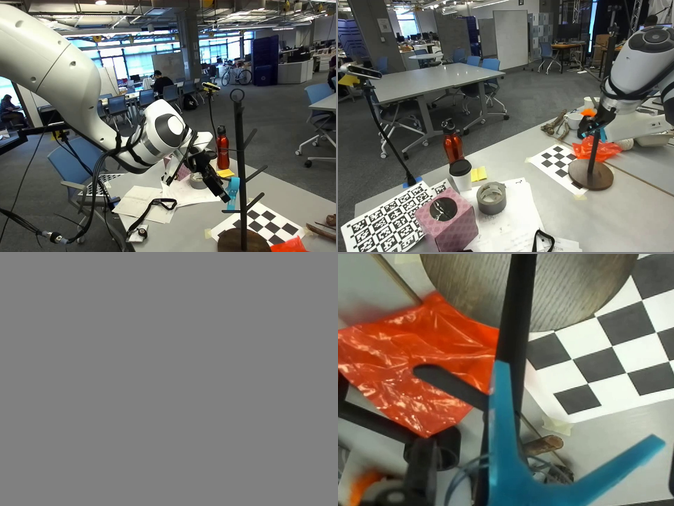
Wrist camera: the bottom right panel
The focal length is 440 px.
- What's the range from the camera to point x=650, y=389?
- 45.7 cm
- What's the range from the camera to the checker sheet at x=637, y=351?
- 42.2 cm
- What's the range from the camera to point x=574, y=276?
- 35.0 cm
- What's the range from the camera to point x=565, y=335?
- 41.4 cm
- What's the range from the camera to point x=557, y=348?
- 42.7 cm
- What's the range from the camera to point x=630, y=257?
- 33.4 cm
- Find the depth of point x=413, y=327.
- 39.7 cm
